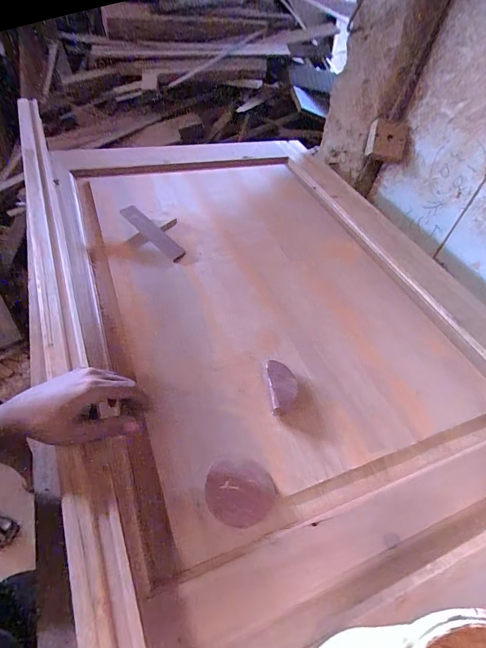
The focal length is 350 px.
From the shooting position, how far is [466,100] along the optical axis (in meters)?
0.85

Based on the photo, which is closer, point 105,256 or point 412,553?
point 412,553

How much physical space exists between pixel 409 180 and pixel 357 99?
0.29 m

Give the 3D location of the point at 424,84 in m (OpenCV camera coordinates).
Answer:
(0.476, -0.628, 0.930)

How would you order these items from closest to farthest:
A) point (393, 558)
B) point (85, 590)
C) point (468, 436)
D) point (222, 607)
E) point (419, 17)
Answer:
1. point (85, 590)
2. point (222, 607)
3. point (393, 558)
4. point (468, 436)
5. point (419, 17)

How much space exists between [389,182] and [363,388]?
0.82 metres

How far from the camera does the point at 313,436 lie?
1.574 ft

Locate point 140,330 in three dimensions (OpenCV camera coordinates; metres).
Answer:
(-0.176, 0.010, 0.607)

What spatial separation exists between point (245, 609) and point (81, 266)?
0.59 m

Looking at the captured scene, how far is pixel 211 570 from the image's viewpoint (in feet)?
1.21

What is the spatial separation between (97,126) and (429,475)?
1.46 meters

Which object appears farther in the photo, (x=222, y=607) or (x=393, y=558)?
(x=393, y=558)

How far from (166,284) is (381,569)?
1.734ft

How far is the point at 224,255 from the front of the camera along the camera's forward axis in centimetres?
73.6

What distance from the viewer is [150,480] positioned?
1.267ft

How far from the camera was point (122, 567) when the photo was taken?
317 mm

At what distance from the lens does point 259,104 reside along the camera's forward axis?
149.8 centimetres

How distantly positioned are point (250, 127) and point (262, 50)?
0.33 m

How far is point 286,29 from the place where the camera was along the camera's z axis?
71.03 inches

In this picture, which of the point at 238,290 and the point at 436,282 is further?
the point at 436,282

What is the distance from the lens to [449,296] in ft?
2.41

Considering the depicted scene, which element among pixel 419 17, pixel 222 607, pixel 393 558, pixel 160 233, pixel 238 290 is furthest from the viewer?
pixel 419 17

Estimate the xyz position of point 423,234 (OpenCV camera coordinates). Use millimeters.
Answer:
(531, -263, 1042)
